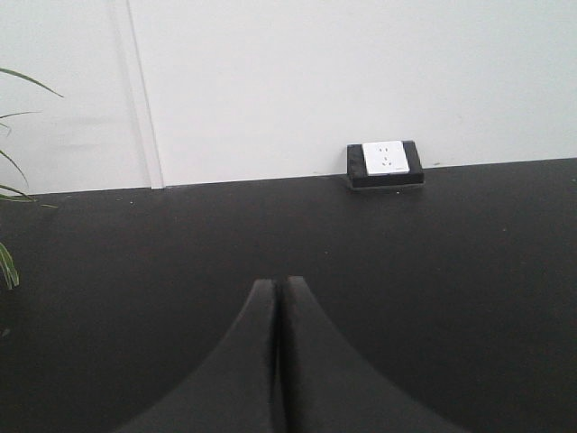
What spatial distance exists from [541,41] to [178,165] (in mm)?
787

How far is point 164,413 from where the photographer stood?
0.202 feet

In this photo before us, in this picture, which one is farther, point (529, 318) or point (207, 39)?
point (207, 39)

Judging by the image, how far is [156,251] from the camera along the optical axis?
28.49 inches

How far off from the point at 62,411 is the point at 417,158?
757mm

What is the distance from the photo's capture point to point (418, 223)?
754mm

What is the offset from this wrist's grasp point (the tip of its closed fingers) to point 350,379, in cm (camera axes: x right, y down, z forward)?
(1.1, -0.1, -4.9)

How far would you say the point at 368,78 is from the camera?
0.918 meters

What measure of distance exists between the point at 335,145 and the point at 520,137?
40.0 centimetres

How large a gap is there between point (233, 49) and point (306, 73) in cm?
15.7

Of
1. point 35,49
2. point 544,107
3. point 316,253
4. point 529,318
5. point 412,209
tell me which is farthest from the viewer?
point 544,107

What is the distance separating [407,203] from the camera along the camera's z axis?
0.831 metres

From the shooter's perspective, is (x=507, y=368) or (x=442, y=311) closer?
(x=507, y=368)

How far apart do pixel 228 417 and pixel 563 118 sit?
1108mm

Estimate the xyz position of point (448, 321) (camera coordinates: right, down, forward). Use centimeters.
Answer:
(19.7, 14.5, 51.8)

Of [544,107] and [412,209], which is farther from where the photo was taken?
[544,107]

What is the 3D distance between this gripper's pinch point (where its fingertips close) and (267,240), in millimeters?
616

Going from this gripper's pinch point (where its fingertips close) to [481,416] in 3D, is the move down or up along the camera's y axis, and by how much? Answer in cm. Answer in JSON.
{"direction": "down", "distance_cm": 16.7}

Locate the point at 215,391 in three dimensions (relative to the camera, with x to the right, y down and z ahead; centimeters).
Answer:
(-1.0, 3.0, 6.8)

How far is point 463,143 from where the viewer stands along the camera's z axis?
3.204 ft

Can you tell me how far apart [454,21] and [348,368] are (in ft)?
3.082

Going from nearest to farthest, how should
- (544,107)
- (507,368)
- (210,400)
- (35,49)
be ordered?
(210,400), (507,368), (35,49), (544,107)

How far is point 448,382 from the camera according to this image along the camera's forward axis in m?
0.439

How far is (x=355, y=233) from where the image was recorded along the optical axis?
2.409 ft

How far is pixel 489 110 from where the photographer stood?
3.111 ft

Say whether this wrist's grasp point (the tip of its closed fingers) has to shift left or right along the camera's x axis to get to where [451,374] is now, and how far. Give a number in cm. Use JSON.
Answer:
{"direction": "right", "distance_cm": 17.2}

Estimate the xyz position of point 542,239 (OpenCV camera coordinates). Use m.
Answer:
(0.397, 0.065, 0.675)
